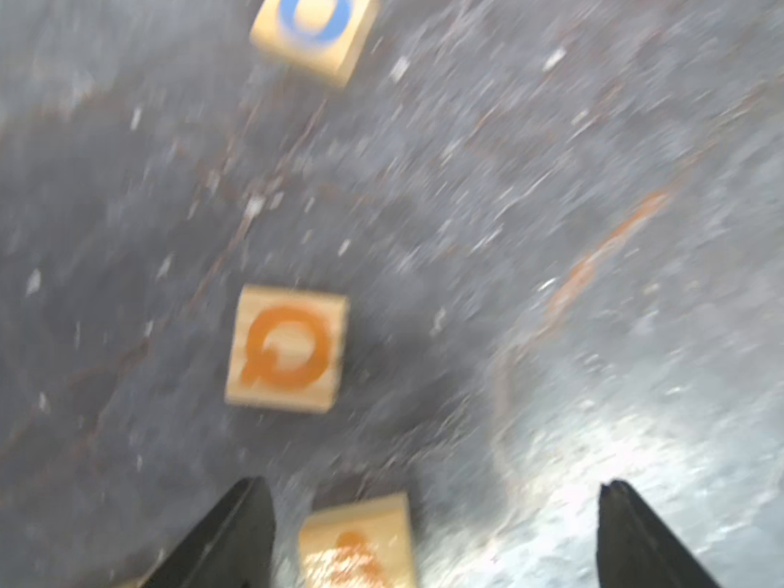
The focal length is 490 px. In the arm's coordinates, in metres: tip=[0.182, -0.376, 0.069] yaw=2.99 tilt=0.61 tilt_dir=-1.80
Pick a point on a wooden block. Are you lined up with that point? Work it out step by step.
Wooden block: pixel (358, 541)
Going straight down, the gripper lands at: (420, 434)
Offset right in the picture ≈ -0.018 m
Offset up in the picture ≈ -0.023 m
Picture right, in the arm's axes = (cos(yaw), sin(yaw)) = (cos(2.99), sin(2.99)) = (-0.989, 0.151)
Picture up, in the arm's axes = (-sin(yaw), cos(yaw)) = (-0.151, -0.989)
Move = offset right × picture right + offset up × picture up = -0.018 × (-0.989, 0.151) + (-0.023) × (-0.151, -0.989) = (0.021, 0.020) m
New position = tip + move = (0.182, -0.376) + (0.021, 0.020) = (0.203, -0.356) m
Distance to move = √(0.021² + 0.020²) = 0.029 m
Lined up (within 0.02 m)? 0.029 ≥ 0.02, so no
